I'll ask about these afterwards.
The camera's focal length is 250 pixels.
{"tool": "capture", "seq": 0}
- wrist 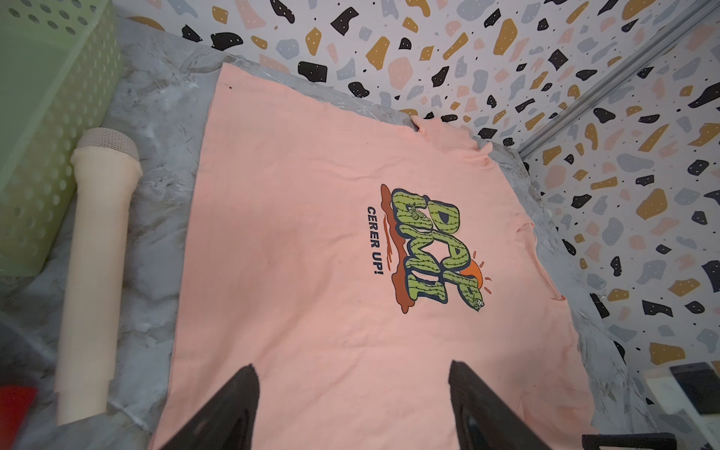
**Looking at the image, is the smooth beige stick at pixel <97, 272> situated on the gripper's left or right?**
left

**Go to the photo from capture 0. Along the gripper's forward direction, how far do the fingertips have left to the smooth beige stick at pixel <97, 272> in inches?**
4.3

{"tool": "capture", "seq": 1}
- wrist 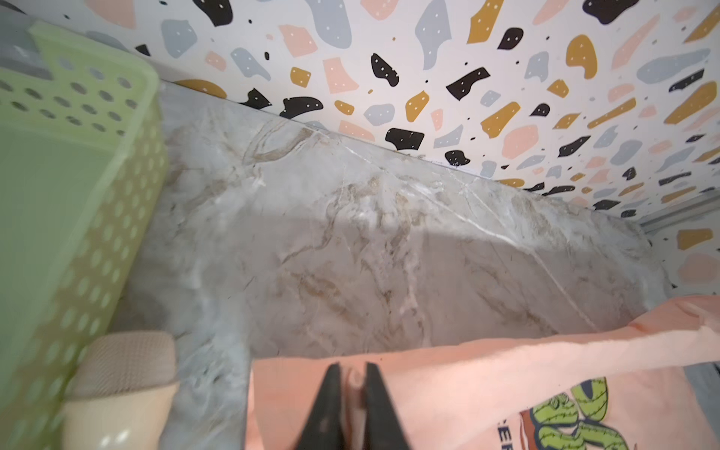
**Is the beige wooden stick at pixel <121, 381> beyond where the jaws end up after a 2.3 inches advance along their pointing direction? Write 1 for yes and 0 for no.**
0

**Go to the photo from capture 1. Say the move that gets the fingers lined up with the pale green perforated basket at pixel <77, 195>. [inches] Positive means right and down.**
-8.0, -1.1

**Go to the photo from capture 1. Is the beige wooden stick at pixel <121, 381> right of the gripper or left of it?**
left

